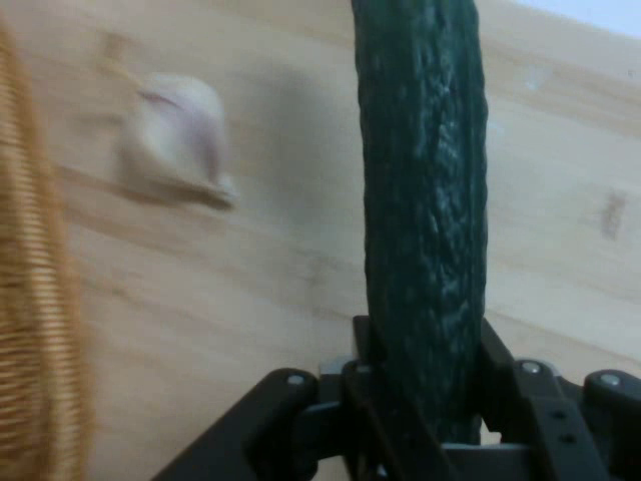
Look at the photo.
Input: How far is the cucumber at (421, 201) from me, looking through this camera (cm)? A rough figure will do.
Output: 15 centimeters
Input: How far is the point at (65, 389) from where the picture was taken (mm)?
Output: 218 millimeters
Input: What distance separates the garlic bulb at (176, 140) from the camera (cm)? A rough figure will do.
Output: 25 centimeters
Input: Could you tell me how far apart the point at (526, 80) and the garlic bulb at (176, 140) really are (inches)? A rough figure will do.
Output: 6 inches
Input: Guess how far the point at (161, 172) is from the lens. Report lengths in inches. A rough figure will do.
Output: 10 inches
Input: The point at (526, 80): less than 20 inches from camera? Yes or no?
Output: Yes
